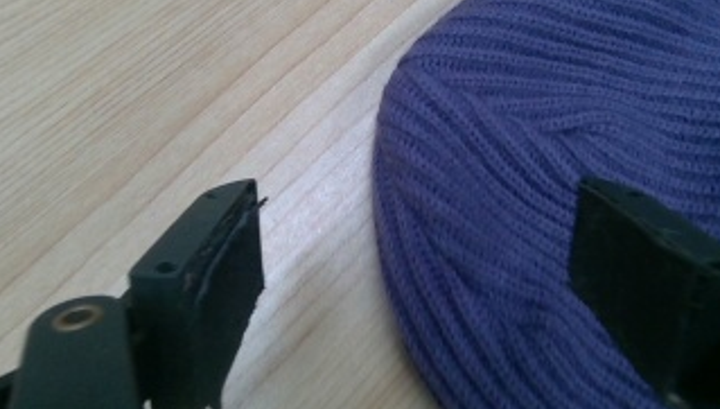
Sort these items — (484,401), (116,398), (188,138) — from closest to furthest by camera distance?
(116,398)
(484,401)
(188,138)

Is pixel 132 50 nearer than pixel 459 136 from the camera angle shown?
No

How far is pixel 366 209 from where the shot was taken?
0.153 meters

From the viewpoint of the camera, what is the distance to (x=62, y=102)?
0.517 ft

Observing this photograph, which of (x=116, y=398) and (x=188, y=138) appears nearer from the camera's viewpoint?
(x=116, y=398)

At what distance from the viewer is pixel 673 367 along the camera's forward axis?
0.236ft

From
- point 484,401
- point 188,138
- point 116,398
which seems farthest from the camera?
point 188,138

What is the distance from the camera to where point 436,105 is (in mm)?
143

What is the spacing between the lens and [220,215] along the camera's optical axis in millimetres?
83

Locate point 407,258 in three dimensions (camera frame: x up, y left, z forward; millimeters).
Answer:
(-15, -14, 141)

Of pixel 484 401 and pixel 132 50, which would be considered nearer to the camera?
pixel 484 401

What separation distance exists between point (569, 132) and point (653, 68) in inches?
1.50

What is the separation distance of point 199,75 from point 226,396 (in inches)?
3.95

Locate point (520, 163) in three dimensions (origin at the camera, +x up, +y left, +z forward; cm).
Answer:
(1.2, -4.6, 13.9)

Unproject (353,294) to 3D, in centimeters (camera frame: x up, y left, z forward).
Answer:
(-2.7, 0.2, 14.8)

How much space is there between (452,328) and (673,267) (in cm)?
7.2

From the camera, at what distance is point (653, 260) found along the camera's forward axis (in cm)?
7.5

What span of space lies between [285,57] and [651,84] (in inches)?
4.68

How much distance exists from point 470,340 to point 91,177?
0.124 metres

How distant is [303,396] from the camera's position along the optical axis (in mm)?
142

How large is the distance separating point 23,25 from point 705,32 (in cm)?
22.7

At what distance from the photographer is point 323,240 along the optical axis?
0.496 ft

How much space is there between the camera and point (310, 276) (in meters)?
0.149
